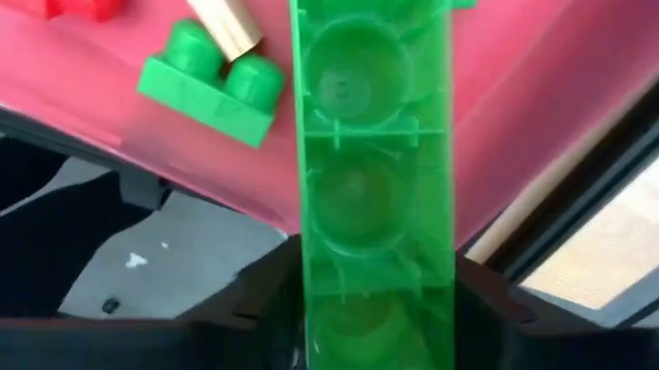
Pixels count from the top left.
(1) distance from camera to the long green brick located at (373, 151) in centimetres? Round it.
Solution: 9
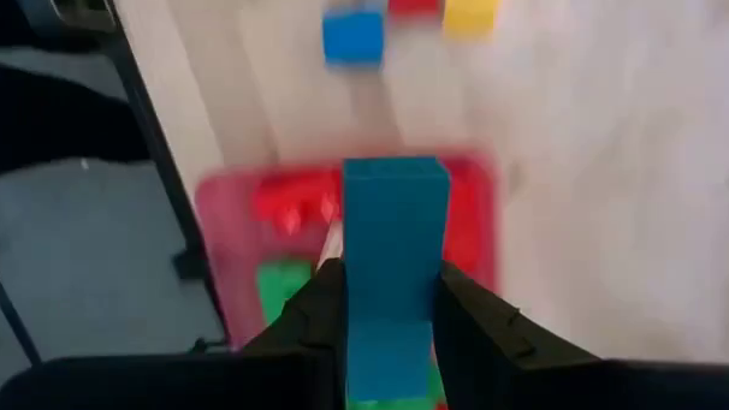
(2) distance from camera to the oblong blue block located at (393, 261) in centimetres? Round it.
Solution: 9
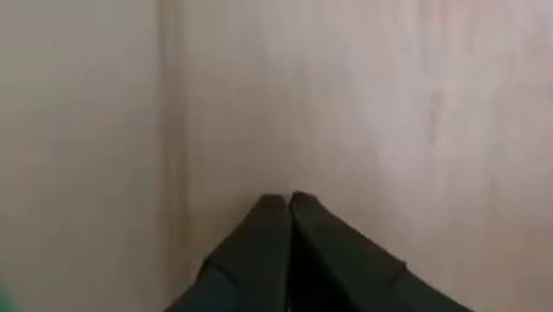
(3) distance from camera to the surface at (439, 307) in centimetres? Round it.
Solution: 7
